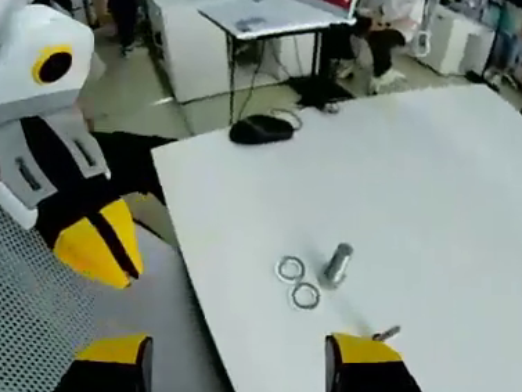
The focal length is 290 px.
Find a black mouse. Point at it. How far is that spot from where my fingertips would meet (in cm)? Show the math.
Where the fingertips would meet: pixel (250, 326), depth ≈ 12.8 cm
Black mouse: pixel (255, 130), depth ≈ 48.7 cm
Ahead = object depth - fingertip depth = 48.7 - 12.8 = 35.9 cm
Right of the fingertips ≈ 3.9 cm
Down from the fingertips ≈ -18.6 cm
Straight-line distance = √(ahead² + right² + down²) = √(35.9² + 3.9² + (-18.6)²) = 40.6 cm
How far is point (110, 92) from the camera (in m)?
2.595
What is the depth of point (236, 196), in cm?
42.7
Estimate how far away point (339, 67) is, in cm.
228.9
